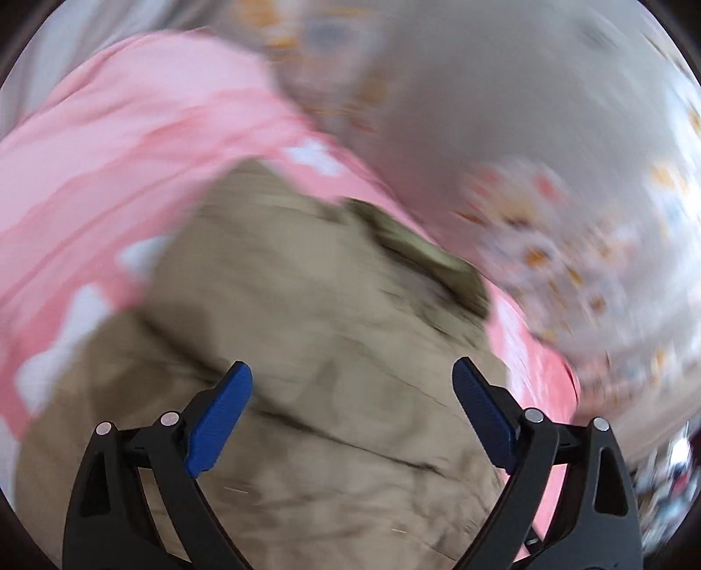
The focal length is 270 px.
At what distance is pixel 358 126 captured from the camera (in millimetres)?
448

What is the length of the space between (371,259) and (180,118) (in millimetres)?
314

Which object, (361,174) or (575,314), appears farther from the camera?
(575,314)

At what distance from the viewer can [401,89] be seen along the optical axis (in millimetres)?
357

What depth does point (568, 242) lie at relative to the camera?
440mm

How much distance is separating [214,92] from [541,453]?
1.501 ft

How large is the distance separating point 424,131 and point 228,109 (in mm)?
316

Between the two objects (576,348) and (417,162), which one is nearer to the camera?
(417,162)

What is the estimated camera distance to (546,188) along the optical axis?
0.367 m

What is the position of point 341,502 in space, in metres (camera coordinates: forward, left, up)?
(0.145, 0.006, -0.155)

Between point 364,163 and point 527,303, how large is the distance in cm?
56.8

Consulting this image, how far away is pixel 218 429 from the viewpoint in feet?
0.242

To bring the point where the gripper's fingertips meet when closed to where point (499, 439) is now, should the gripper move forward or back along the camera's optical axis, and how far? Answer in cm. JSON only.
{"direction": "back", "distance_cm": 6.4}

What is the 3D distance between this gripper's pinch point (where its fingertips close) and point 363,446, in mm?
108

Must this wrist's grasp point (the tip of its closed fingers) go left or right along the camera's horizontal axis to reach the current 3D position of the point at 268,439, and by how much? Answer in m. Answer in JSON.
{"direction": "left", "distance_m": 0.054}

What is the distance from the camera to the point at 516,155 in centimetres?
35.1

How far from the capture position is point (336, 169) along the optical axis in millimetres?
453

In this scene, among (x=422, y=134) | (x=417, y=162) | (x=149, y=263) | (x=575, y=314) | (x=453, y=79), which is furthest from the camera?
(x=575, y=314)

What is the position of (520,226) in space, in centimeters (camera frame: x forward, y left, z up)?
(45.1, -33.8, 11.5)

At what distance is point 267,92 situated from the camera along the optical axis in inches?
14.95

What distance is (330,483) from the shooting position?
152 millimetres

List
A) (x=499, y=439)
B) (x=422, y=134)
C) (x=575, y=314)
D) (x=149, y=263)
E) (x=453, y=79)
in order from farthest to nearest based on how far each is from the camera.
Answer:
(x=575, y=314) > (x=422, y=134) > (x=453, y=79) > (x=149, y=263) > (x=499, y=439)

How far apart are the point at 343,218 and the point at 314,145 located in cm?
21.8

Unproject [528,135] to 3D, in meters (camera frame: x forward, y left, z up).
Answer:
(0.317, -0.288, 0.241)

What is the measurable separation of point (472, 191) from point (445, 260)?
0.176 meters

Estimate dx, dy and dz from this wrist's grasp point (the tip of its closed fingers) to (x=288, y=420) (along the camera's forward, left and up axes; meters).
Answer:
(0.037, 0.043, -0.060)

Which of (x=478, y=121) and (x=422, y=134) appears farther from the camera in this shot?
(x=422, y=134)
